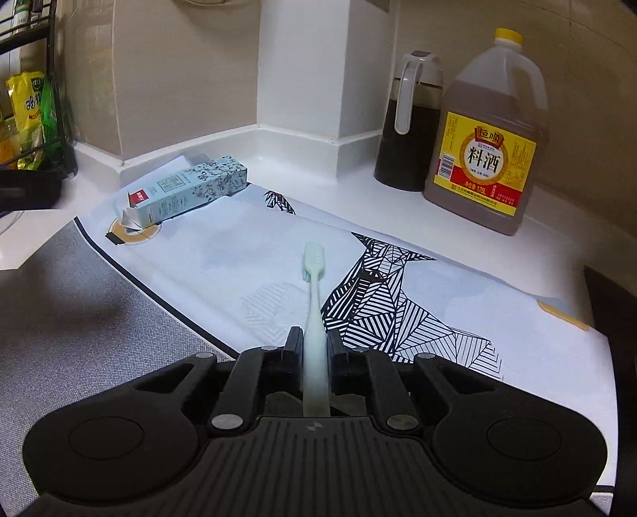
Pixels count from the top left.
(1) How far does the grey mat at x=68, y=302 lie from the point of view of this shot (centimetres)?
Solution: approx. 17.5 cm
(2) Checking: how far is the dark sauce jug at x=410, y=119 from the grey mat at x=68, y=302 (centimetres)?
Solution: approx. 41.3 cm
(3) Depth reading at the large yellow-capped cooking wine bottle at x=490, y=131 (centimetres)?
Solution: approx. 27.4 cm
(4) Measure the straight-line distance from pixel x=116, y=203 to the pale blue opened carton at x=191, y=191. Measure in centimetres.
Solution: approx. 9.2 cm
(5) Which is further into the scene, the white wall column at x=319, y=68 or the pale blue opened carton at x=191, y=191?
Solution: the white wall column
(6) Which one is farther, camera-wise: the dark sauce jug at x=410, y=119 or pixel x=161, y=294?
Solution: the dark sauce jug at x=410, y=119
